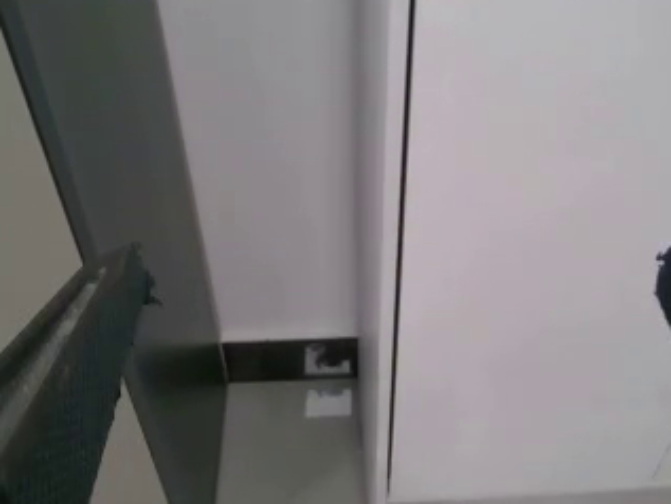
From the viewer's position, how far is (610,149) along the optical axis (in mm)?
360

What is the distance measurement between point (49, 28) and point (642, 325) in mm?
388

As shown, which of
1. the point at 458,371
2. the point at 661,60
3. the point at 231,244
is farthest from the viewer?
the point at 231,244

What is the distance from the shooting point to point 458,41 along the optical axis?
1.055 feet

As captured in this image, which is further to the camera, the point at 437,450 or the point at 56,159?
the point at 437,450

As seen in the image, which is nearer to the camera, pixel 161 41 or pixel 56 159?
pixel 56 159

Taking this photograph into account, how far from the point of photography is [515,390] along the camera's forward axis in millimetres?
477

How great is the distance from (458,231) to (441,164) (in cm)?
4.6

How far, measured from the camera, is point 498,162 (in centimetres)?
36.2

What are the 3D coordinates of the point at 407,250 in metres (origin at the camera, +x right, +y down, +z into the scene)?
(0.042, 0.000, 0.397)

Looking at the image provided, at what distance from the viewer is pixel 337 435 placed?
74.1 cm

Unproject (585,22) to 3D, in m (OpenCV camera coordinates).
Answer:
(0.114, -0.105, 0.317)

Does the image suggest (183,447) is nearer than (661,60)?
No

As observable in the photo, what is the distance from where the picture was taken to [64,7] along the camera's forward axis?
0.365 metres

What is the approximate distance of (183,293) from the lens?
597 millimetres

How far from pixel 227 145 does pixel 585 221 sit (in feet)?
1.128

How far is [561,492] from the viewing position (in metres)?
0.562

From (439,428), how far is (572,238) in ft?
0.604

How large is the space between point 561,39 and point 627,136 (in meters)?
0.069

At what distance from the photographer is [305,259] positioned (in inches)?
27.75

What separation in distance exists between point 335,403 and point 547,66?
525mm

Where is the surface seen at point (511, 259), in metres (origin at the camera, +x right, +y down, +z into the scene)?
(0.103, 0.005, 0.403)

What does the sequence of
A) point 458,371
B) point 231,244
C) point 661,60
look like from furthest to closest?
1. point 231,244
2. point 458,371
3. point 661,60
